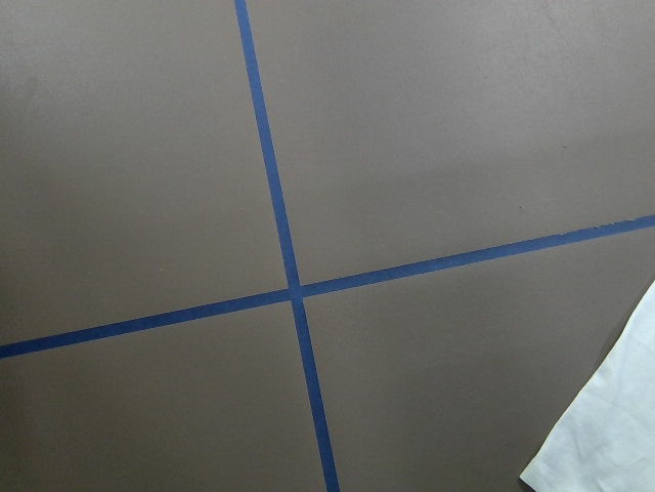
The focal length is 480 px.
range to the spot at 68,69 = 0.416 metres.
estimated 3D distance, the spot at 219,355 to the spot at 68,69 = 0.282 metres.
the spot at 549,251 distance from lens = 0.406 metres.
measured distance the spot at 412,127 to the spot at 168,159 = 0.213 metres.
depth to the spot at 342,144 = 0.414 metres.
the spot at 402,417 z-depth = 0.382 metres.
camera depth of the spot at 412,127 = 0.418 metres.
